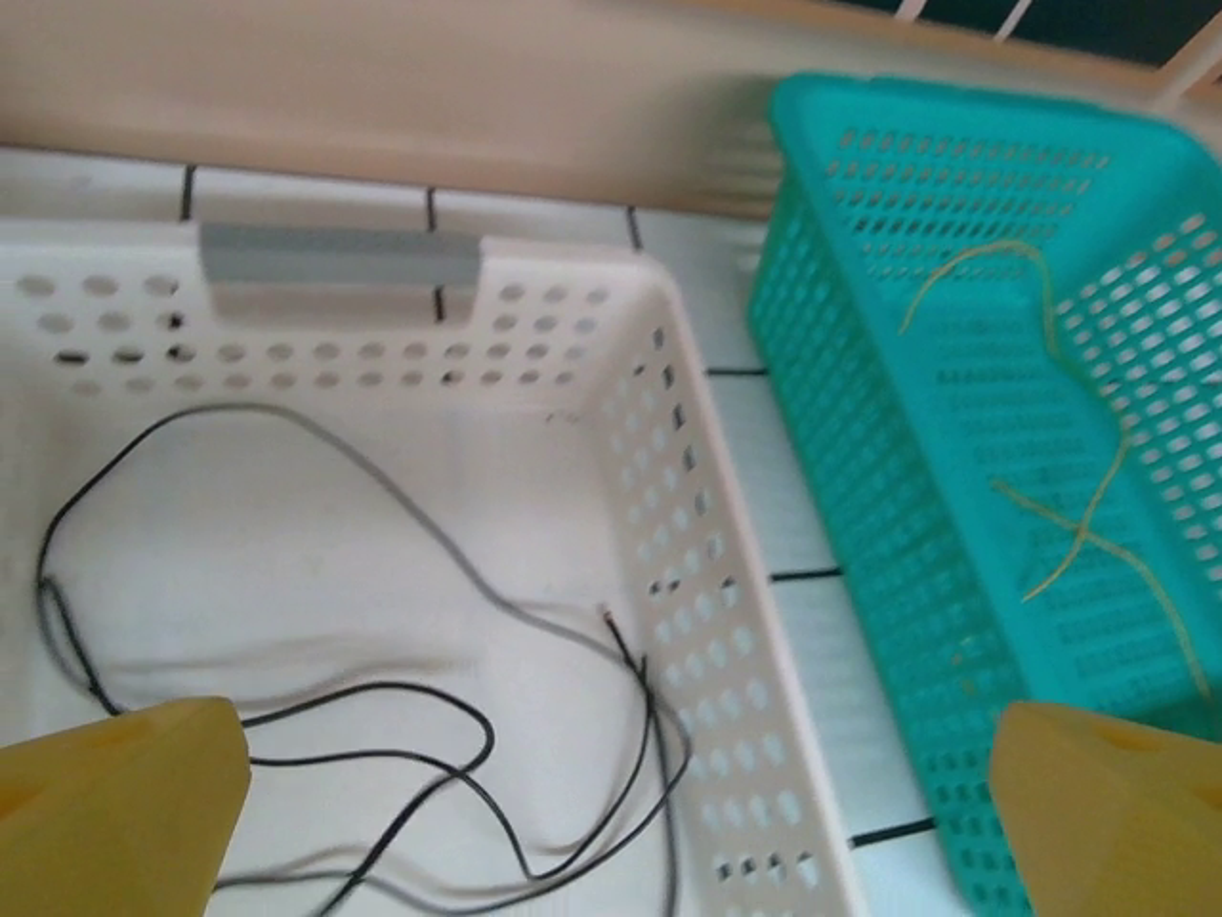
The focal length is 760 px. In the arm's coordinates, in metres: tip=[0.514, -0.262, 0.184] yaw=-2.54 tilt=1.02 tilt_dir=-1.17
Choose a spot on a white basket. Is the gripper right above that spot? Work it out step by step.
White basket: at (239, 568)
Spot straight below the gripper: (442, 834)
Gap right in the picture ≈ -0.076 m
Gap up in the picture ≈ 0.077 m
Picture right, in the arm's axes = (cos(yaw), sin(yaw)) = (cos(-2.54), sin(-2.54)) = (-0.824, -0.566)
Picture up, in the arm's axes = (-sin(yaw), cos(yaw)) = (0.566, -0.824)
Move = gap right * picture right + gap up * picture up = -0.076 * (-0.824, -0.566) + 0.077 * (0.566, -0.824) = (0.106, -0.020) m
Goal = tip + move = (0.514, -0.262) + (0.106, -0.020) = (0.620, -0.282) m
Length of the move = sqrt(0.106^2 + (-0.020)^2) = 0.108 m
Lined up (within 0.02 m)? 0.108 >= 0.02, so no
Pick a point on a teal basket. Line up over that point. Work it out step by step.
Teal basket: at (905, 172)
Spot straight below the gripper: (442, 834)
Gap right in the picture ≈ 0.171 m
Gap up in the picture ≈ 0.273 m
Picture right, in the arm's axes = (cos(yaw), sin(yaw)) = (cos(-2.54), sin(-2.54)) = (-0.824, -0.566)
Picture up, in the arm's axes = (-sin(yaw), cos(yaw)) = (0.566, -0.824)
Move = gap right * picture right + gap up * picture up = 0.171 * (-0.824, -0.566) + 0.273 * (0.566, -0.824) = (0.014, -0.322) m
Goal = tip + move = (0.514, -0.262) + (0.014, -0.322) = (0.528, -0.584) m
Length of the move = sqrt(0.014^2 + (-0.322)^2) = 0.322 m
Already lined up (within 0.02 m)? 0.322 >= 0.02, so no
